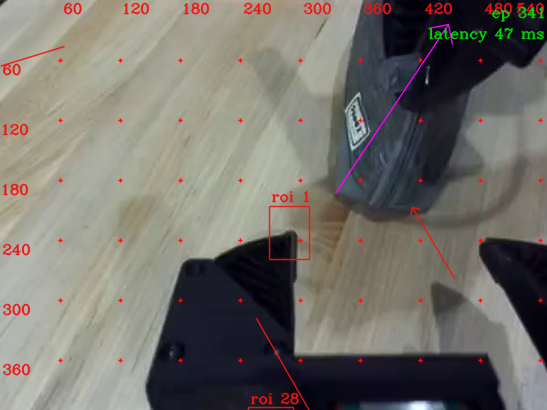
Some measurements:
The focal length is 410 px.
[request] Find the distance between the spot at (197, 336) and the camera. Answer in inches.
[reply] 5.0 in.
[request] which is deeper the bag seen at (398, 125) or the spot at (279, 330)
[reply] The bag seen at (398, 125).
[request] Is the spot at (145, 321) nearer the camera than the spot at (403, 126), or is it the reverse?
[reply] The spot at (403, 126).
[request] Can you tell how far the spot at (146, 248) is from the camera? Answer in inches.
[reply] 12.3 in.
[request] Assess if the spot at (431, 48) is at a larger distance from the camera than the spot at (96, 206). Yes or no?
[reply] No.
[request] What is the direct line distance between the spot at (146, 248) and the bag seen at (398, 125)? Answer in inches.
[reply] 7.8 in.
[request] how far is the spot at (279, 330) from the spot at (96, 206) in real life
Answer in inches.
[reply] 9.9 in.
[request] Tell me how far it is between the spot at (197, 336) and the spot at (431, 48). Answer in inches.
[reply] 6.5 in.
